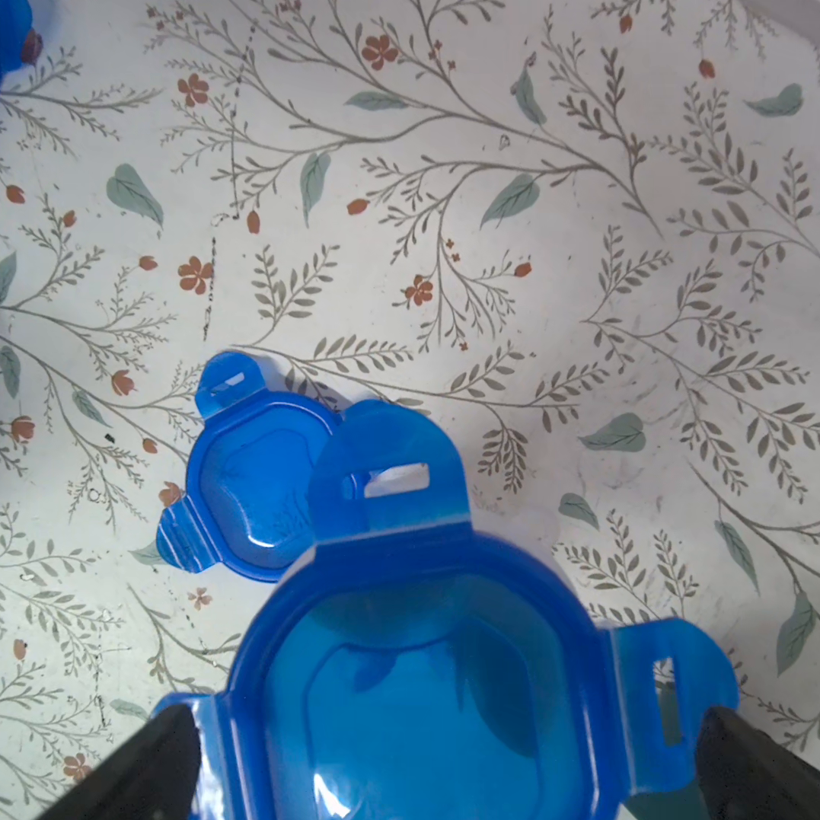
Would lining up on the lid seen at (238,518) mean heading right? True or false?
false
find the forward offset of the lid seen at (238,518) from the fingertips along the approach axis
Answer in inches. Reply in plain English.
Still 5.7 in.
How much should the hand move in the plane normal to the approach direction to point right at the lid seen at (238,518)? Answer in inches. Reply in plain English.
You'd move 4.1 in left and 2.1 in down.
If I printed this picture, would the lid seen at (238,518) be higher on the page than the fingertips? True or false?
True.
